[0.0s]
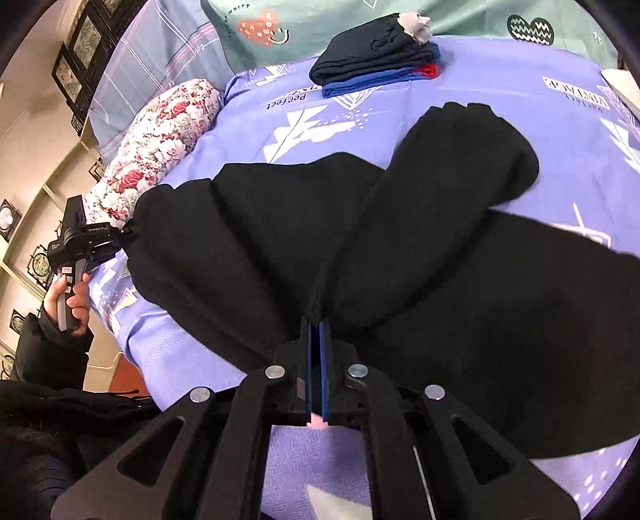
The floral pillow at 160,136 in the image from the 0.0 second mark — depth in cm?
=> 54.6 cm.
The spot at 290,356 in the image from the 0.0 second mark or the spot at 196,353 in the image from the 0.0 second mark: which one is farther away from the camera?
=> The spot at 196,353 in the image from the 0.0 second mark.
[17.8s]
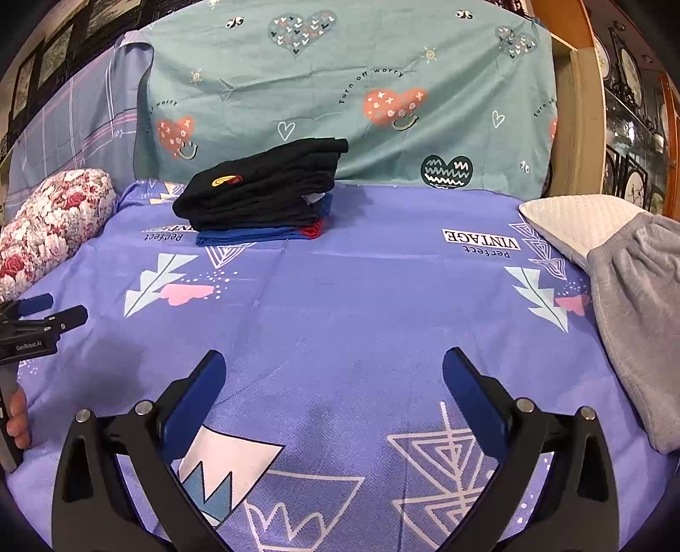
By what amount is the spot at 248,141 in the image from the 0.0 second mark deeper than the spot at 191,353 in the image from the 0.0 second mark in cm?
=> 26.8 cm.
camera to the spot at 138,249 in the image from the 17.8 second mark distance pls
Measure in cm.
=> 40.6 cm.
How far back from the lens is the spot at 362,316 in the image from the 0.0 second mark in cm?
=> 14.3 cm.
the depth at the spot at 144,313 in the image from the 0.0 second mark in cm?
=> 22.7 cm.
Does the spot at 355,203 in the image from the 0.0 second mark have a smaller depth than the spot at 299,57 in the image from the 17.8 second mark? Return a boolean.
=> True
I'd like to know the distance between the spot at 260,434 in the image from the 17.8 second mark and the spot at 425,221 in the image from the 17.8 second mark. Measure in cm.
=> 44.7 cm.
